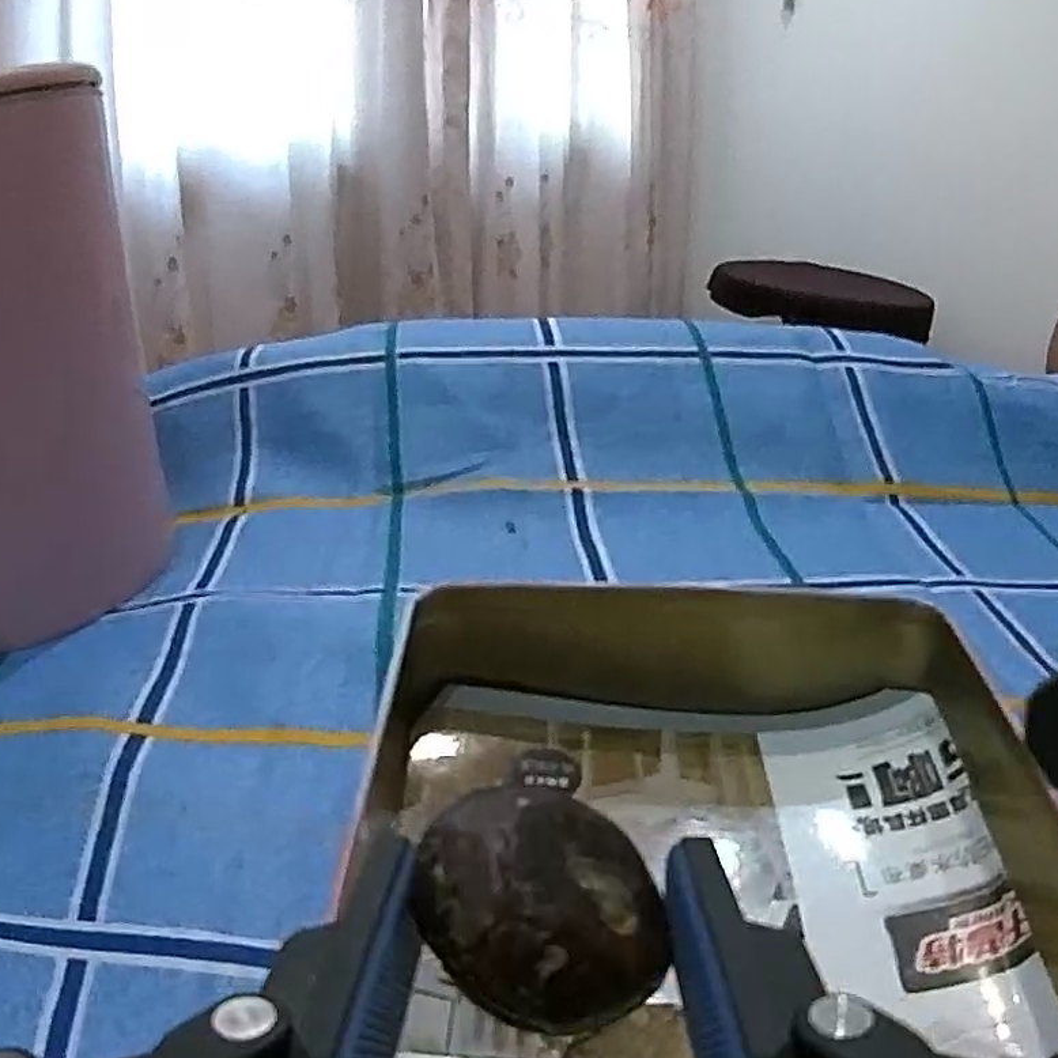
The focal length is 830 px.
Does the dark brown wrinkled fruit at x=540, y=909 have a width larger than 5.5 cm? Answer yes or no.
no
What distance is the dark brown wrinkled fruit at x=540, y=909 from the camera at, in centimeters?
9.9
